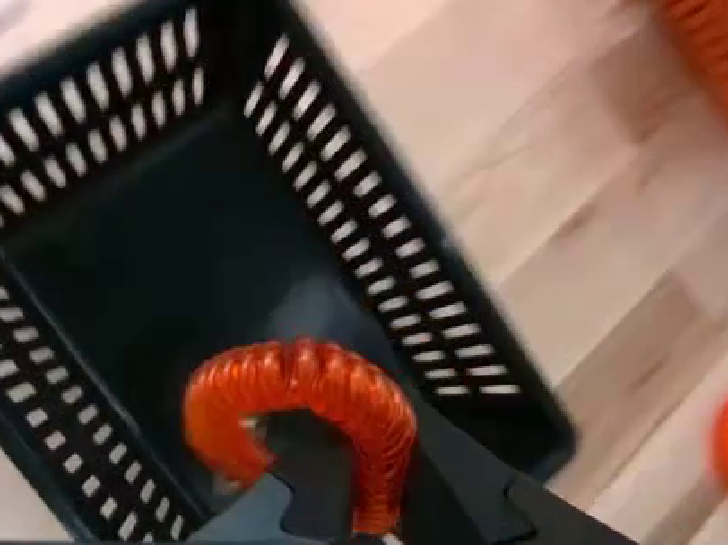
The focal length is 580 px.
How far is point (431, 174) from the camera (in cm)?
20.9
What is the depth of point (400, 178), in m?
0.15
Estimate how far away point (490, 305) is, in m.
0.15
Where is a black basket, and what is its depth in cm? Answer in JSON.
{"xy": [151, 212], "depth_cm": 18.2}
